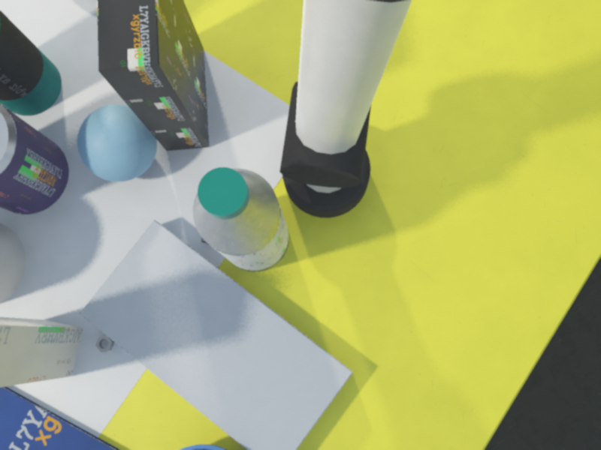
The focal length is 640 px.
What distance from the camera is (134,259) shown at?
550mm

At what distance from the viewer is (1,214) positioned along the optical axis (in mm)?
585

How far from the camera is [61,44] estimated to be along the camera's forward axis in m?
0.61

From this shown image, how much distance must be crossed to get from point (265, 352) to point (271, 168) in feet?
0.54

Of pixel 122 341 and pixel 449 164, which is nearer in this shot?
pixel 122 341

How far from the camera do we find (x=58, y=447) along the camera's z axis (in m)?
0.54

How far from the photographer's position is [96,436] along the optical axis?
547mm

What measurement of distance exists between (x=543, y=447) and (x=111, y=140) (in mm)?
957

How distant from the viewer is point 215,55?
60.4 centimetres

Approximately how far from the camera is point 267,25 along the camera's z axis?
60.7 centimetres

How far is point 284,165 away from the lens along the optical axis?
44.0 centimetres

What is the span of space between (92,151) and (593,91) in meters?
0.45

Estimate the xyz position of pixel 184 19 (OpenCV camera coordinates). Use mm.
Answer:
(-93, -165, 515)

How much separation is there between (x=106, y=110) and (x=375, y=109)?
0.24 m

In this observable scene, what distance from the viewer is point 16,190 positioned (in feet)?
1.69

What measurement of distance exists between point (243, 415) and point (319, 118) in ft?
0.91

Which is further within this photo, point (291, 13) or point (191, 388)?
point (291, 13)

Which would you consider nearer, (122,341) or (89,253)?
(122,341)

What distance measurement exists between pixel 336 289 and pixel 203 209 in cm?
18.6

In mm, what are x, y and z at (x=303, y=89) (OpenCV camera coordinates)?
(2, -73, 346)

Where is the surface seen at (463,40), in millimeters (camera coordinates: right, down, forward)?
(151, -172, 597)
